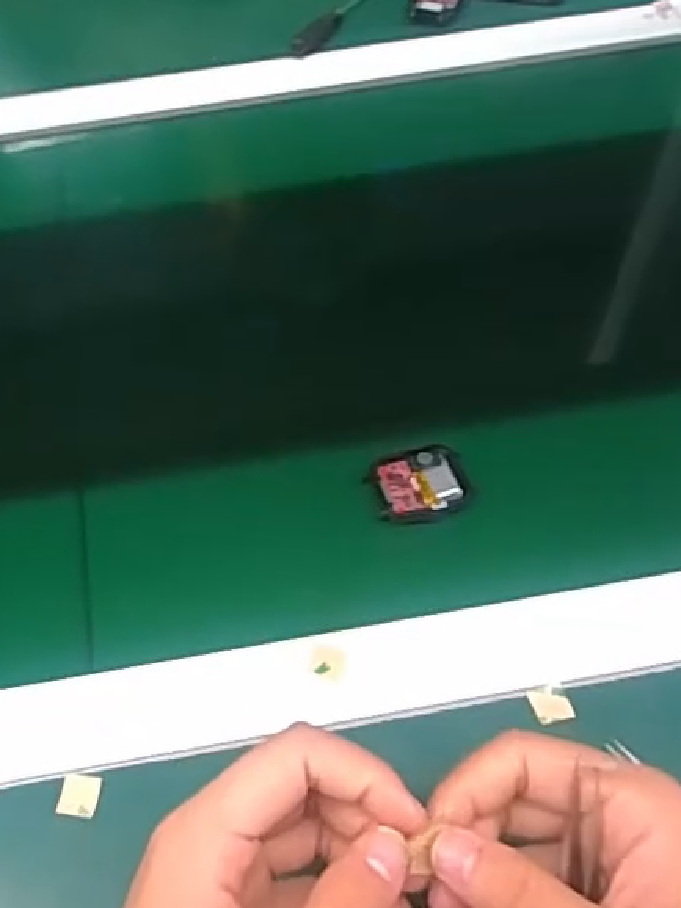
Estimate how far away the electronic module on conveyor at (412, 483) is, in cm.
43.4
